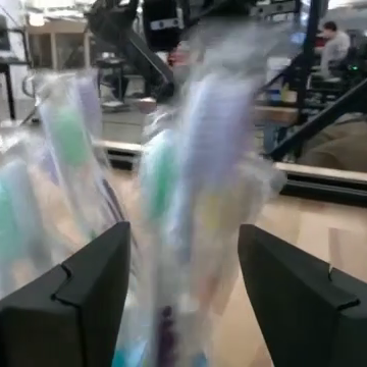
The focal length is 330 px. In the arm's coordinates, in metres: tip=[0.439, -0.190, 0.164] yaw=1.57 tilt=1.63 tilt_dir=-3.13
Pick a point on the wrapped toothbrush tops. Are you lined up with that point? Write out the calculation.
Wrapped toothbrush tops: at (182, 234)
Spot straight below the gripper: (176, 322)
Gap right in the image ≈ -0.001 m
Gap up in the image ≈ 0.011 m
Image right, in the arm's axes = (cos(yaw), sin(yaw)) = (cos(1.57), sin(1.57)) = (0.001, 1.000)
Image up, in the arm's axes = (-sin(yaw), cos(yaw)) = (-1.000, 0.001)
Move = gap right × image right + gap up × image up = -0.001 × (0.001, 1.000) + 0.011 × (-1.000, 0.001) = (-0.011, -0.001) m
Goal = tip + move = (0.439, -0.190) + (-0.011, -0.001) = (0.428, -0.191) m
Distance to move = √((-0.011)² + (-0.001)²) = 0.011 m
Lined up (within 0.02 m)? 0.011 < 0.02, so yes
